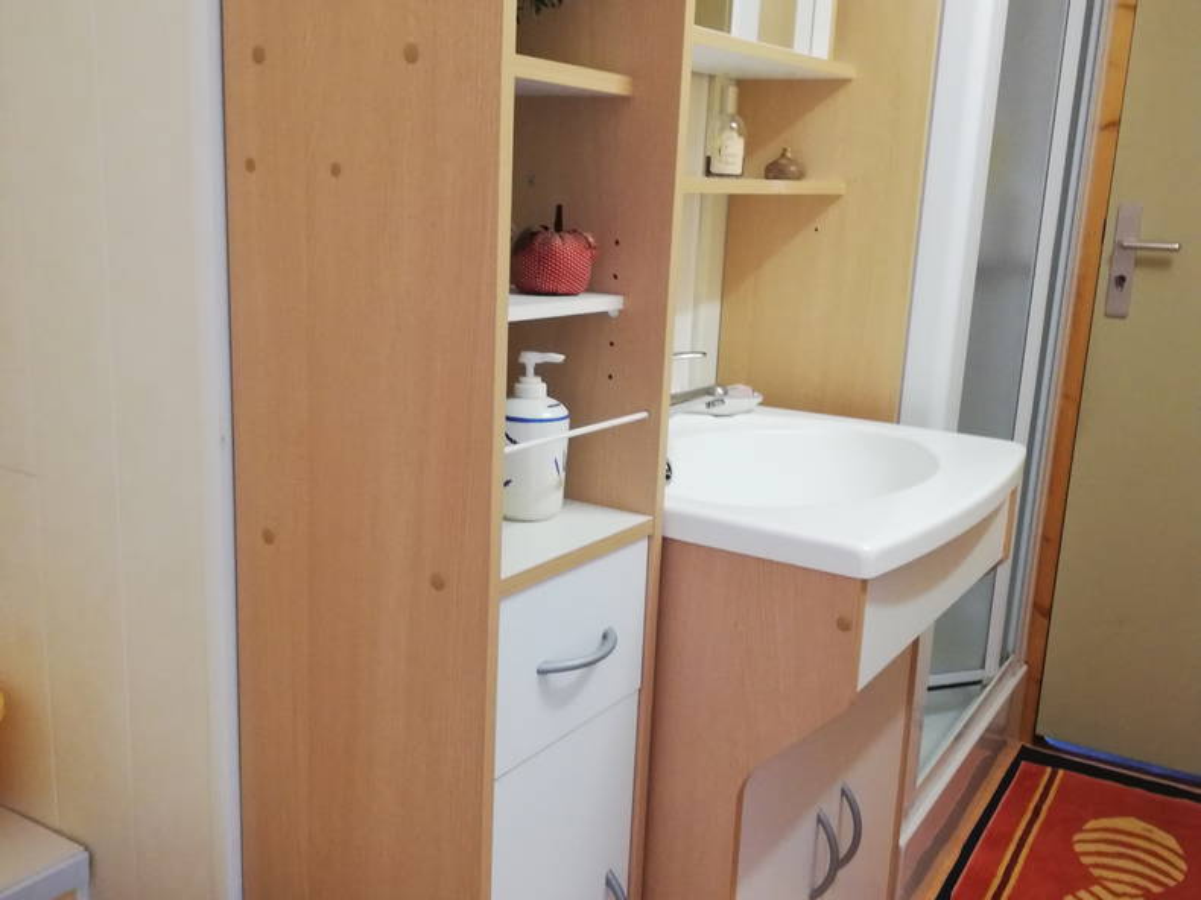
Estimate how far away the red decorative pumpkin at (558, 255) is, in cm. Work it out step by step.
Edge pixels: (558, 204), (558, 296)
Actual size ≈ 8.6 cm
Size in pixels = 296 - 204 = 92 px
Focal length ≈ 1200 px
Distance from the camera = focal length · actual size / size in pixels = 1200 · 8.6 / 92 = 112.2 cm
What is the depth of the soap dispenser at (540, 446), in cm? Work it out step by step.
Edge pixels: (539, 351), (535, 521)
Actual size ≈ 16.3 cm
Size in pixels = √((539 - 535)² + (521 - 351)²) = 170 px
Distance from the camera = focal length · actual size / size in pixels = 1200 · 16.3 / 170 = 115.1 cm
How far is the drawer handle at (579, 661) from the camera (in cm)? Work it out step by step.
Edge pixels: (537, 675), (617, 633)
Actual size ≈ 8.1 cm
Size in pixels = √((617 - 537)² + (675 - 633)²) = 90 px
Distance from the camera = focal length · actual size / size in pixels = 1200 · 8.1 / 90 = 108.0 cm
